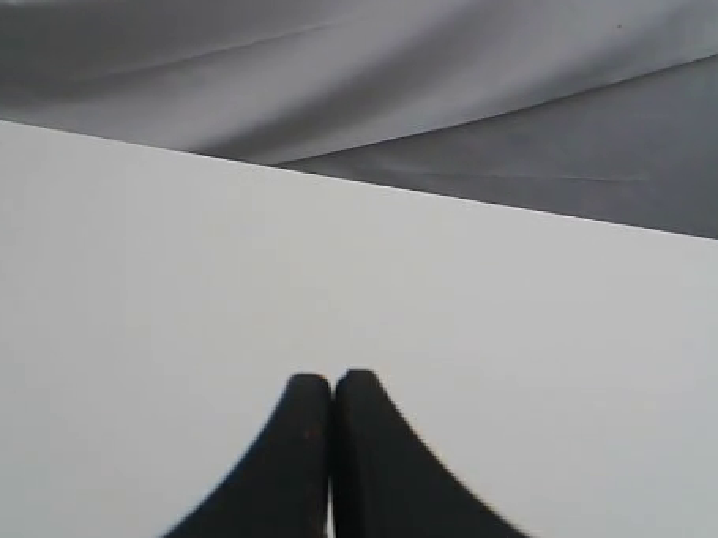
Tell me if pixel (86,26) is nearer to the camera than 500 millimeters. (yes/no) No
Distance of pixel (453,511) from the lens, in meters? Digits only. 0.078
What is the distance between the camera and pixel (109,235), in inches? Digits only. 22.7
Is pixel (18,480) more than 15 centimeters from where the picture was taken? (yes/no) Yes
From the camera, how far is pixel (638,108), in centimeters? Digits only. 111.4
